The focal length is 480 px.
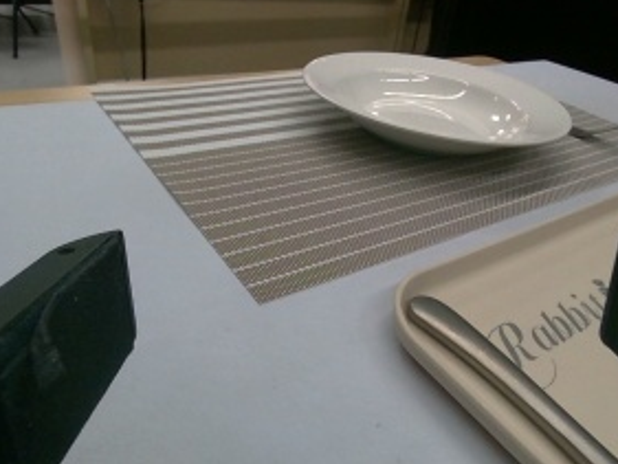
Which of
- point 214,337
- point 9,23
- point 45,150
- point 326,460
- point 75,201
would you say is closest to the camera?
point 326,460

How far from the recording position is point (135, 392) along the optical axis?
16.5 cm

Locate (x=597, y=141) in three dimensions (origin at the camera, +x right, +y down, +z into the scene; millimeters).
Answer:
(265, -83, 433)

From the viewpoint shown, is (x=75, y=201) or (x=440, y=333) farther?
(x=75, y=201)

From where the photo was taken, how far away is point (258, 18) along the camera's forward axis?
1619 millimetres

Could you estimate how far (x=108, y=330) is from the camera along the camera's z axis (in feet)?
0.267

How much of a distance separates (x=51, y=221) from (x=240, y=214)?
9.5cm

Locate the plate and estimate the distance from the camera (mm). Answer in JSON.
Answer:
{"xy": [438, 97], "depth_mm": 447}

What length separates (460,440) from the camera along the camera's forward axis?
0.531 ft

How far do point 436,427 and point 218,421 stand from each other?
0.247 ft

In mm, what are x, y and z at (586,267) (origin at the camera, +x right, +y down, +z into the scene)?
(149, 19, 253)

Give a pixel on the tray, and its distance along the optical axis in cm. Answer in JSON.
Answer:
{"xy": [553, 295], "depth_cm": 22.9}

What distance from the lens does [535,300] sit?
0.225 m

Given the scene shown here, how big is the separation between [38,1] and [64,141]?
3144 mm

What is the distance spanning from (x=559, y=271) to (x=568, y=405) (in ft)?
0.299

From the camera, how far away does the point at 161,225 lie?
0.815 ft

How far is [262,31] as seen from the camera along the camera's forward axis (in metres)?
1.650

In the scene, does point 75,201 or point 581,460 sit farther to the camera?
point 75,201

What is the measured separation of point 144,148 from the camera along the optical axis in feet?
1.048
